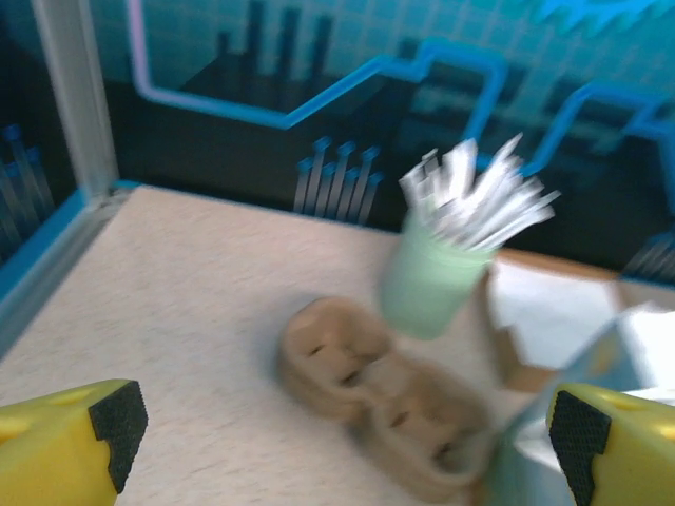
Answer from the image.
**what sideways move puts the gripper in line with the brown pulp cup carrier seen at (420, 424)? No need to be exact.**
Approximately 8 cm right.

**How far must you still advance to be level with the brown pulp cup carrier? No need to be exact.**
21 cm.

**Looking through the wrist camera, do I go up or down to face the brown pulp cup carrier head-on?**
Down.

